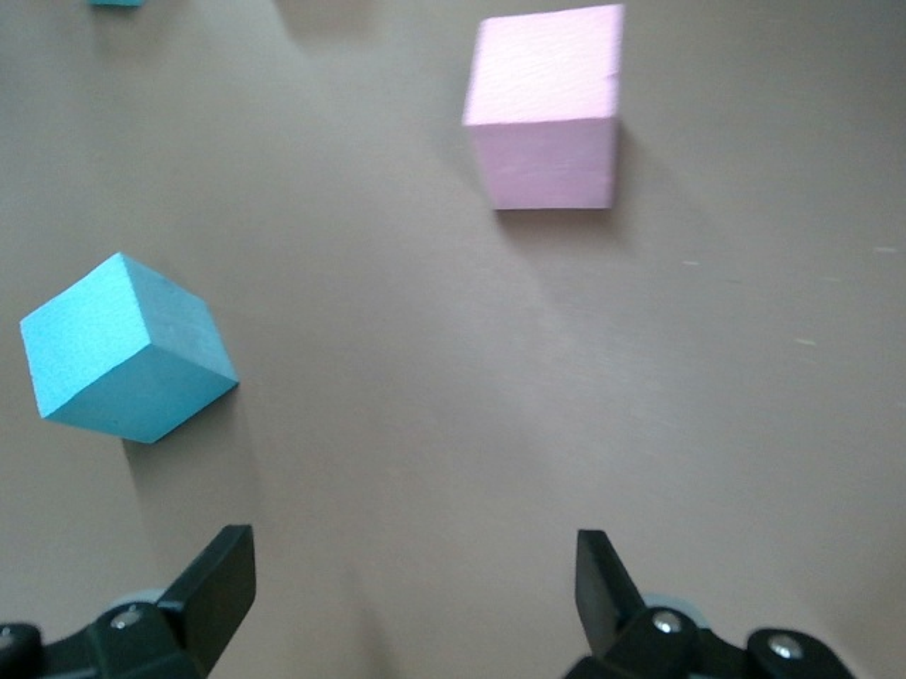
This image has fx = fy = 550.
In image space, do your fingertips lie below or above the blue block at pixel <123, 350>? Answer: below
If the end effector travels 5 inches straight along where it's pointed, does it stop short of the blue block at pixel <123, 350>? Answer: no
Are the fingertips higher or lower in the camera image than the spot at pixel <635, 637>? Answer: higher
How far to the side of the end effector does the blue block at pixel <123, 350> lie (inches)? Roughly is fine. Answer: 5 left
